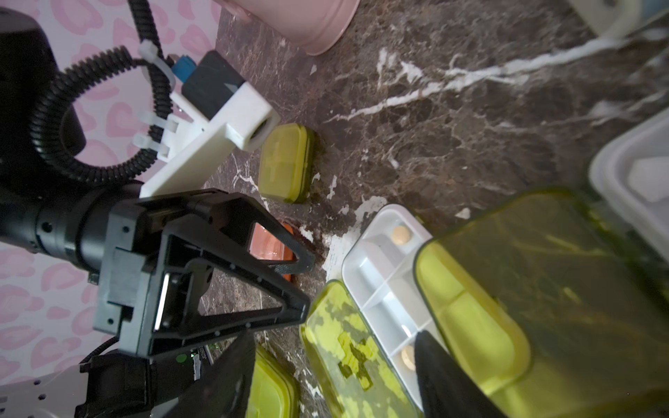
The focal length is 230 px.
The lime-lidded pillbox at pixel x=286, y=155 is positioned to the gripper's left.
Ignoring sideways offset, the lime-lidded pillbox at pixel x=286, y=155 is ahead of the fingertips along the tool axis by 15.2 cm.
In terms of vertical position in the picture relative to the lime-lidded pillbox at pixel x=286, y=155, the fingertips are further down.
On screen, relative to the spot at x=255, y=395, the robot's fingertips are higher.
